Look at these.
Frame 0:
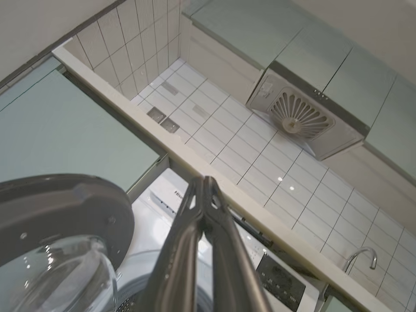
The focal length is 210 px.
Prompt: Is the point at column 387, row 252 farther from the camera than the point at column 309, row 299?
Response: yes

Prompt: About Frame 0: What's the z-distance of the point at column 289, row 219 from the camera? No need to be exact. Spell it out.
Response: seventy-one centimetres

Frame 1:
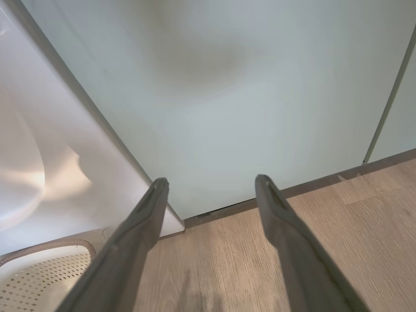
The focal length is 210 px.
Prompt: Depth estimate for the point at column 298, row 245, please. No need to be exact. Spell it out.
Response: seven centimetres

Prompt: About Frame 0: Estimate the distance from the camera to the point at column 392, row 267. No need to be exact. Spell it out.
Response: sixty-nine centimetres

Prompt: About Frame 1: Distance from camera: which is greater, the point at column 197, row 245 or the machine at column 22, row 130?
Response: the point at column 197, row 245

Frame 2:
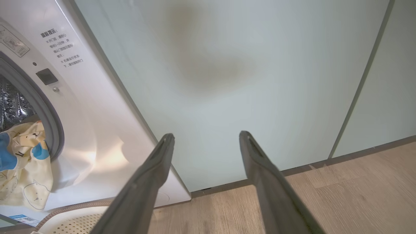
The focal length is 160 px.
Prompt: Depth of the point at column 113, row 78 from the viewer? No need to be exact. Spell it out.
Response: twenty-three centimetres

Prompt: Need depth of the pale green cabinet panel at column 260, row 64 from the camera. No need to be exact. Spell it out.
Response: twenty-five centimetres

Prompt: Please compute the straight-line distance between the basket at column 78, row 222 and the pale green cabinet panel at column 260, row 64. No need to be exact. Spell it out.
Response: sixty-six centimetres

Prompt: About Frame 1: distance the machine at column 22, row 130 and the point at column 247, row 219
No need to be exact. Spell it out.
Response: forty-six centimetres

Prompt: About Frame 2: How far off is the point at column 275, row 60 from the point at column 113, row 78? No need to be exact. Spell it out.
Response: twenty-four centimetres

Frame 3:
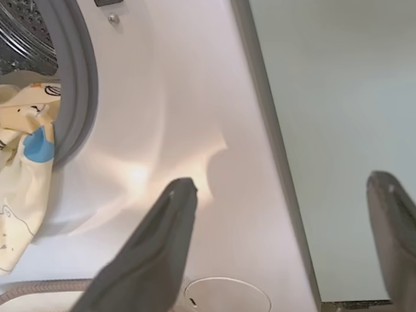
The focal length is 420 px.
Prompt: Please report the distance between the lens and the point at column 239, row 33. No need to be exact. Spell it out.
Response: thirty centimetres

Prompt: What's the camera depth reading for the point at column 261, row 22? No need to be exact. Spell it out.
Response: twenty-nine centimetres

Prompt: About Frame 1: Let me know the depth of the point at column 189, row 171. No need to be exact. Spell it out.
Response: thirty-six centimetres

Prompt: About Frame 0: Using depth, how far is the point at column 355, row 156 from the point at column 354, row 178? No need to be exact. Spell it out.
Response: eleven centimetres

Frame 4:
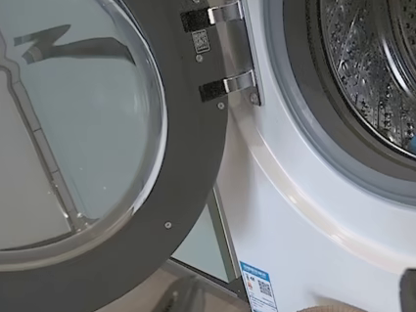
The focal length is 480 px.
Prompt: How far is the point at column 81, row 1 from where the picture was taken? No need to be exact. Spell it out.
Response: forty-seven centimetres

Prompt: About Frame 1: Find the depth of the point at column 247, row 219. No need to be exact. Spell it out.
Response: fifty-two centimetres

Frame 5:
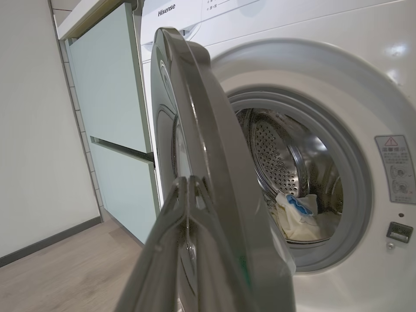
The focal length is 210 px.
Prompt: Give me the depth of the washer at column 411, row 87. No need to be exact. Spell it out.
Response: twenty centimetres

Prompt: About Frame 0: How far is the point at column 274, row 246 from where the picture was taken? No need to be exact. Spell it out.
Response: forty-six centimetres

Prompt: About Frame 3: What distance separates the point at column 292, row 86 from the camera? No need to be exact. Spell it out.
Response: thirty-two centimetres

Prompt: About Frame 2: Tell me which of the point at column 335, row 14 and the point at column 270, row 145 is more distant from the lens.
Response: the point at column 270, row 145

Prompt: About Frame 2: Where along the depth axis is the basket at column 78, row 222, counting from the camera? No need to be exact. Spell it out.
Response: forty-six centimetres

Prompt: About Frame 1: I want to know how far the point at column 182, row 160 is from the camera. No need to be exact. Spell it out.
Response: thirty-four centimetres

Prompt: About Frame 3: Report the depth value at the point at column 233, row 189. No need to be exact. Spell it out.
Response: forty-one centimetres

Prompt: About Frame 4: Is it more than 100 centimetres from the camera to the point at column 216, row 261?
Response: no

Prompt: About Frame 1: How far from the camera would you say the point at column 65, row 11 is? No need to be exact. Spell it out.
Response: eighteen centimetres

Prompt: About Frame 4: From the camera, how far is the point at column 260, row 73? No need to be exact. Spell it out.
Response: fifty-six centimetres

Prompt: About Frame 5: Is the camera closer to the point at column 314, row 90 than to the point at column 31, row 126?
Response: yes

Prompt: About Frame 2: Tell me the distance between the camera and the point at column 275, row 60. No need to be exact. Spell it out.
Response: twenty-five centimetres

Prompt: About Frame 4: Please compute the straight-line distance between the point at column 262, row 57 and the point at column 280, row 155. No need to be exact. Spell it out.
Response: twelve centimetres

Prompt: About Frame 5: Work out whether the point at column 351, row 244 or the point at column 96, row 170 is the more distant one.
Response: the point at column 96, row 170

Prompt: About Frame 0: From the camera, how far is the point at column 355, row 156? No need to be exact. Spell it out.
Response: sixty-seven centimetres

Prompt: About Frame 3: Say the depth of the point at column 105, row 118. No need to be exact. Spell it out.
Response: forty-one centimetres

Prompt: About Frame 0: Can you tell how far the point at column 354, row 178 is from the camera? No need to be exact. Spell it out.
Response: seventy-four centimetres

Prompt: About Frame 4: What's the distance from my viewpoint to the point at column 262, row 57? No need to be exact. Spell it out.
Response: fifty-five centimetres

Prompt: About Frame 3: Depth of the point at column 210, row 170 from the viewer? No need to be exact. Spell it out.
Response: forty centimetres

